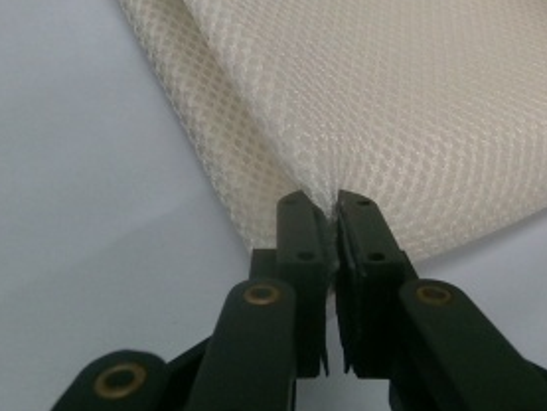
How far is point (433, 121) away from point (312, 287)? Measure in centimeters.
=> ~10.2 centimeters
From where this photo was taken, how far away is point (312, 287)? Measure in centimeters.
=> ~7.8 centimeters
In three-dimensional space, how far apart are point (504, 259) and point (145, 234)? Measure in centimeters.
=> ~13.6 centimeters
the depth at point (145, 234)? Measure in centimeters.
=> ~15.3 centimeters
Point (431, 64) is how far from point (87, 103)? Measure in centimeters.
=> ~14.1 centimeters
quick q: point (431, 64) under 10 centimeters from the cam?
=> nope
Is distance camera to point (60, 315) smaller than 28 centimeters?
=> yep
